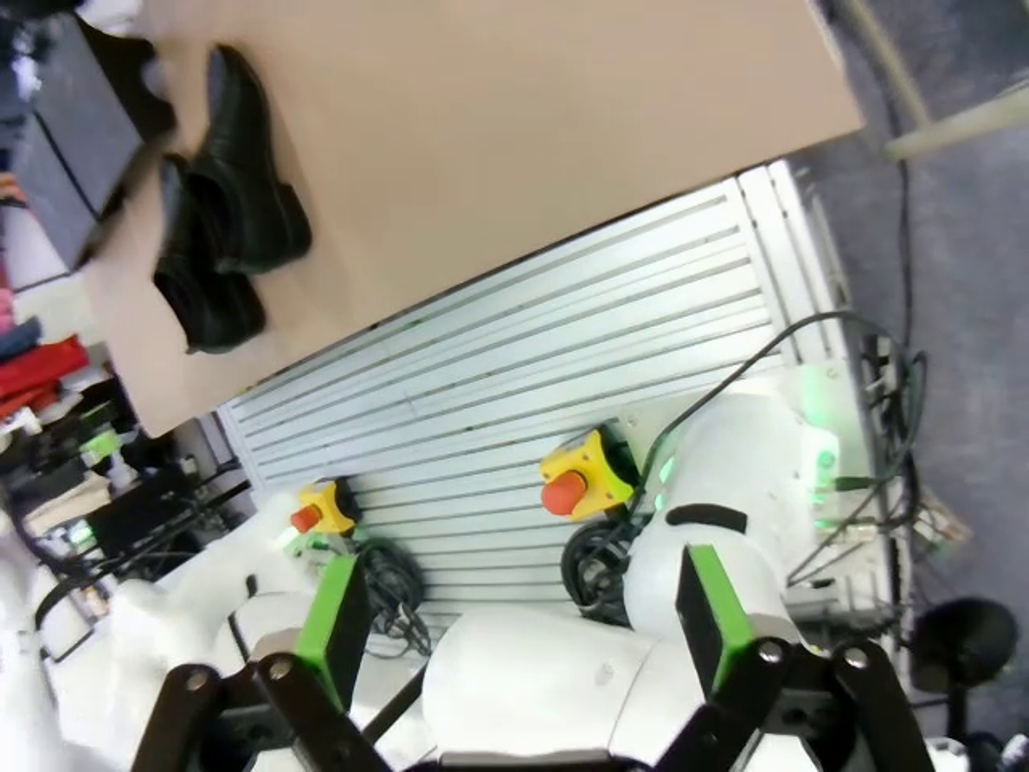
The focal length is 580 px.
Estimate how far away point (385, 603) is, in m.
0.944
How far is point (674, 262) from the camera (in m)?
0.531
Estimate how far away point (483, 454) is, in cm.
74.8
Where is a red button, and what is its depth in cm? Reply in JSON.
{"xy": [566, 489], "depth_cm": 58.2}
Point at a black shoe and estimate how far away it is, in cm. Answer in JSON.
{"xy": [216, 306], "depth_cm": 59.0}
